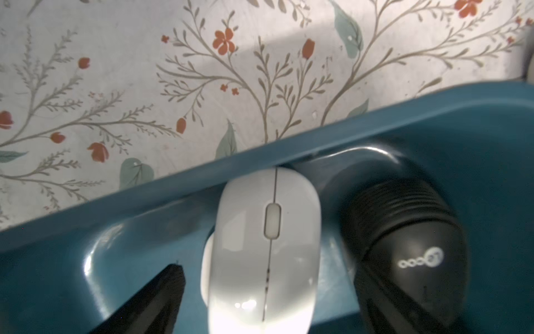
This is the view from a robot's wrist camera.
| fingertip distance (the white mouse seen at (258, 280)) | 0.009m |
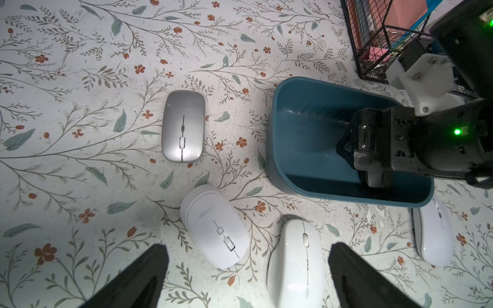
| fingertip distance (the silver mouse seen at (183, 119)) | 0.192m |
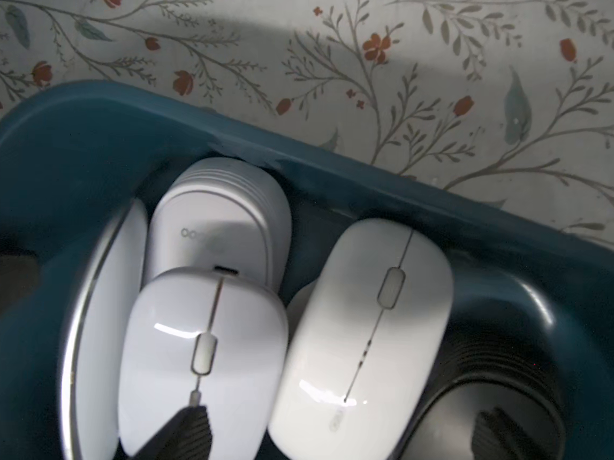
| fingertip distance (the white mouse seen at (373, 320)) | 0.041m |
